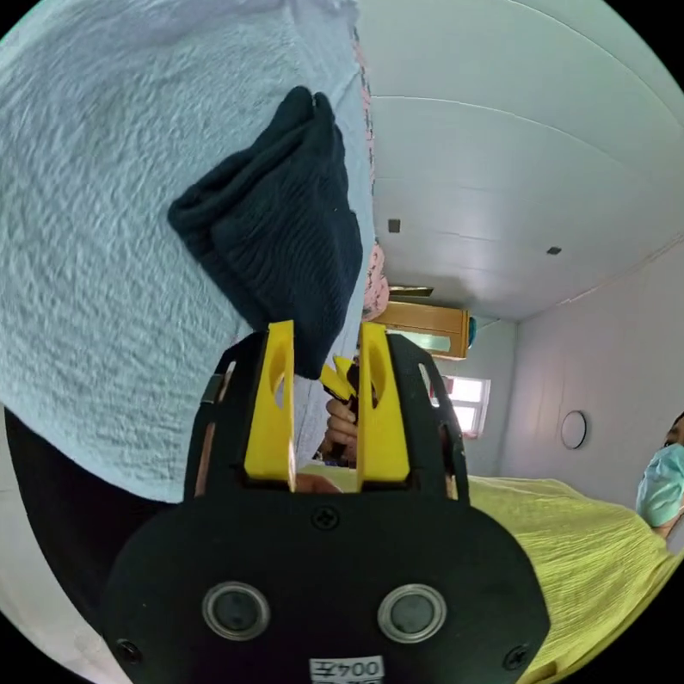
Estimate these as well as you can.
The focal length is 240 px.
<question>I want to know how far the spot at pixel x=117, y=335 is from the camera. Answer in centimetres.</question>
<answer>Roughly 9.0 cm.</answer>
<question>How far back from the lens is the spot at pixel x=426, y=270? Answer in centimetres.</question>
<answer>Somewhere near 240.1 cm.</answer>
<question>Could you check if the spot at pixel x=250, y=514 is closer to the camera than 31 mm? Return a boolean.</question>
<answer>false</answer>
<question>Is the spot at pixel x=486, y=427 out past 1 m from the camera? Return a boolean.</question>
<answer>true</answer>
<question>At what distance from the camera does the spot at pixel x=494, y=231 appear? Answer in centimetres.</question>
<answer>Maybe 148.9 cm.</answer>
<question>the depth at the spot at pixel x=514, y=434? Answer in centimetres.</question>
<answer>Looks like 305.8 cm.</answer>
